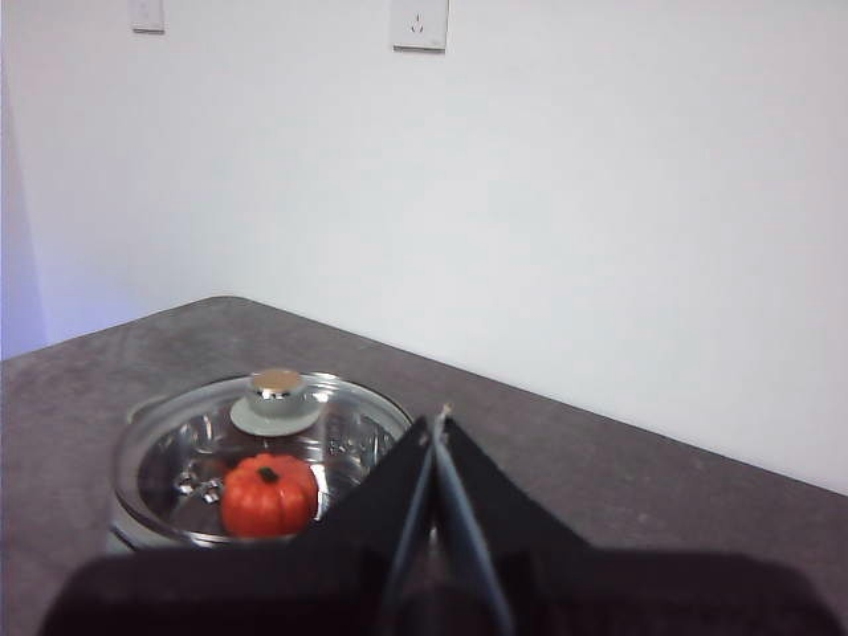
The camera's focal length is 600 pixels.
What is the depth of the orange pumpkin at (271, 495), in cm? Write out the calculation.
True span ≈ 7.6 cm
Edges: (221, 495), (317, 495)
Apparent span = 317 - 221 = 96 px
Depth = focal length × true span / apparent span = 600 × 7.6 / 96 = 47.5 cm
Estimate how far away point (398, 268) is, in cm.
96.0
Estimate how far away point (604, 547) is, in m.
0.61
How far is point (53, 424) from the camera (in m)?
0.71
